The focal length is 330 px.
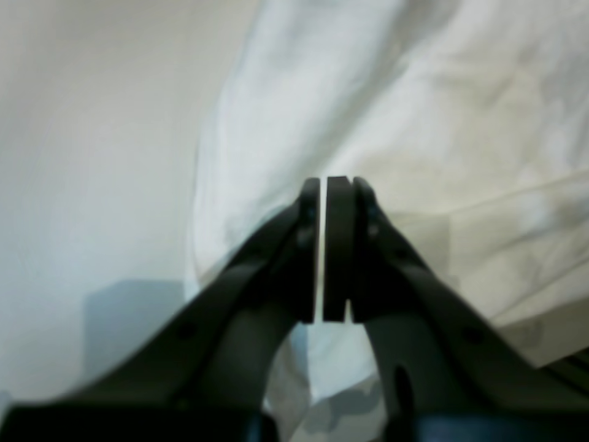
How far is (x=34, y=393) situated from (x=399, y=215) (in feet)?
0.570

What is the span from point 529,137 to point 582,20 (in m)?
0.070

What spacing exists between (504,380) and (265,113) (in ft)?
0.417

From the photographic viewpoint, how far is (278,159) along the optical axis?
144 millimetres

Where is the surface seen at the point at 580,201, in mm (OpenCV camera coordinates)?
(151, -11, 157)

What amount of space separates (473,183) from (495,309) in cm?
6.4

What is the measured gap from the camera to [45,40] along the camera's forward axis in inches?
5.40

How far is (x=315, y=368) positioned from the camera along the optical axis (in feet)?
0.487

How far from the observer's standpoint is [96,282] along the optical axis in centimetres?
14.9

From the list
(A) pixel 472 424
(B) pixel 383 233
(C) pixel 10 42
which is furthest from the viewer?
(C) pixel 10 42

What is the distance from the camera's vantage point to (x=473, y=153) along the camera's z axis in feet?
0.493

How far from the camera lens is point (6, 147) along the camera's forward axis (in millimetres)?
141

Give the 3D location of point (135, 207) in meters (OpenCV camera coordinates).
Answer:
(-0.064, -0.005, 0.146)

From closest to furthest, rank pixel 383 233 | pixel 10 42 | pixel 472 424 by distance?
pixel 472 424 < pixel 383 233 < pixel 10 42

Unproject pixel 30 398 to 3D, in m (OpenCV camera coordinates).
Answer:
(-0.110, 0.074, 0.152)

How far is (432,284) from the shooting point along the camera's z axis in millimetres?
72

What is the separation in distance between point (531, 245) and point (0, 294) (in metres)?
0.236

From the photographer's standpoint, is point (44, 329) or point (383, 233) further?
point (44, 329)

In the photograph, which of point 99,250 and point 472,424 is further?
point 99,250

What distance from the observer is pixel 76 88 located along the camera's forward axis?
5.50 inches

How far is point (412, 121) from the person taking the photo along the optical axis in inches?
5.71

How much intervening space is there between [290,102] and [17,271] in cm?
12.9
